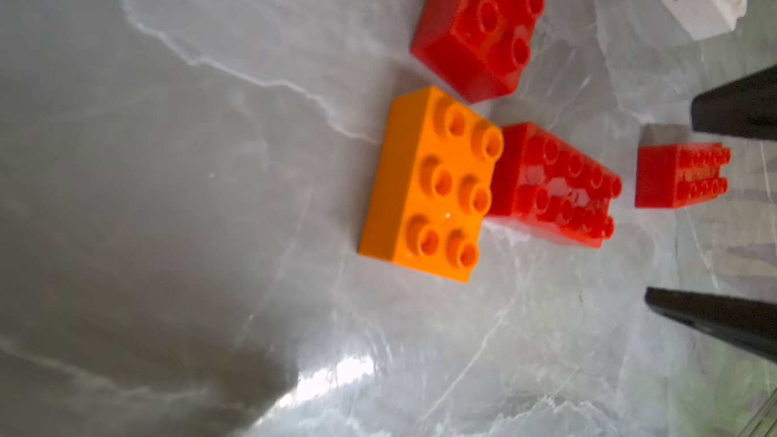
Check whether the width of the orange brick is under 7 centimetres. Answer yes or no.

yes

